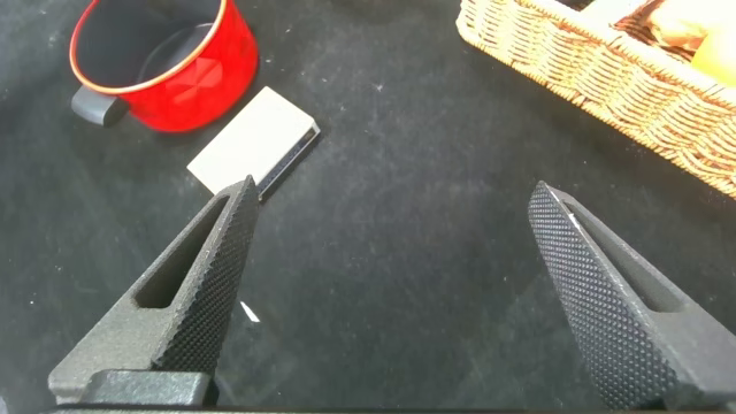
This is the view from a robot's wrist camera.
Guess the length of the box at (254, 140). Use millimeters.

96 millimeters

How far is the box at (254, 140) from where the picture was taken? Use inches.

11.9 inches

